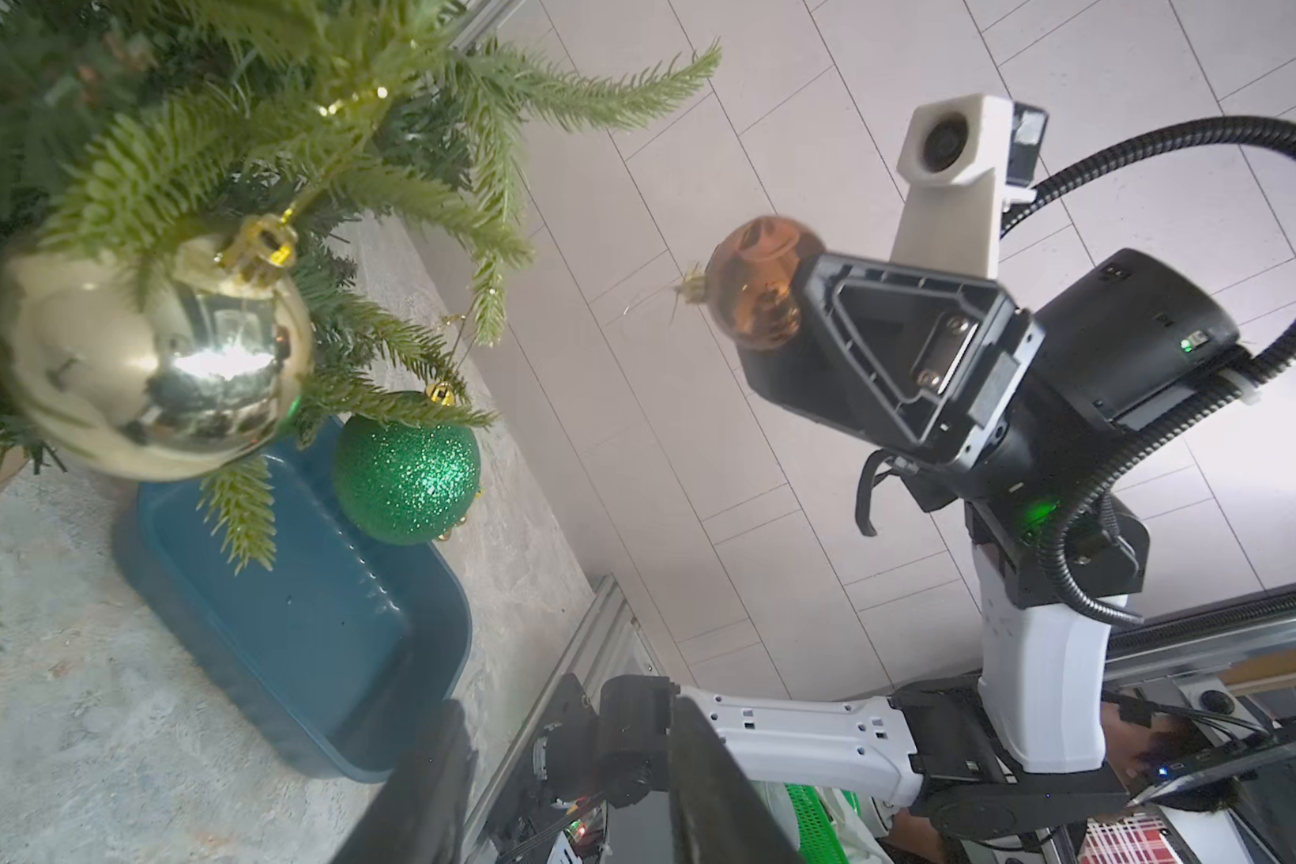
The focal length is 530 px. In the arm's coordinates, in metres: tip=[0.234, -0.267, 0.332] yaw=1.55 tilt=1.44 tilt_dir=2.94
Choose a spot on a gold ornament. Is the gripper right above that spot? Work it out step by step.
Gold ornament: at (158, 387)
Where the gripper would land: below the image
Offset right in the image ~ -0.079 m
Offset up in the image ~ 0.036 m
Image right, in the arm's axes = (cos(yaw), sin(yaw)) = (cos(1.55), sin(1.55)) = (0.021, 1.000)
Image up, in the arm's axes = (-sin(yaw), cos(yaw)) = (-1.000, 0.021)
Move = offset right * image right + offset up * image up = -0.079 * (0.021, 1.000) + 0.036 * (-1.000, 0.021) = (-0.038, -0.078) m
New position = tip + move = (0.234, -0.267) + (-0.038, -0.078) = (0.196, -0.345) m
Length of the move = sqrt((-0.038)**2 + (-0.078)**2) = 0.087 m
Lined up (within 0.02 m)? 0.087 >= 0.02, so no
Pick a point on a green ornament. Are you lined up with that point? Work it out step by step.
Green ornament: at (405, 473)
Where the gripper would land: below the image
Offset right in the image ~ -0.008 m
Offset up in the image ~ 0.091 m
Image right, in the arm's axes = (cos(yaw), sin(yaw)) = (cos(1.55), sin(1.55)) = (0.021, 1.000)
Image up, in the arm's axes = (-sin(yaw), cos(yaw)) = (-1.000, 0.021)
Move = offset right * image right + offset up * image up = -0.008 * (0.021, 1.000) + 0.091 * (-1.000, 0.021) = (-0.091, -0.006) m
New position = tip + move = (0.234, -0.267) + (-0.091, -0.006) = (0.143, -0.273) m
Length of the move = sqrt((-0.091)**2 + (-0.006)**2) = 0.091 m
Lined up (within 0.02 m)? 0.091 >= 0.02, so no
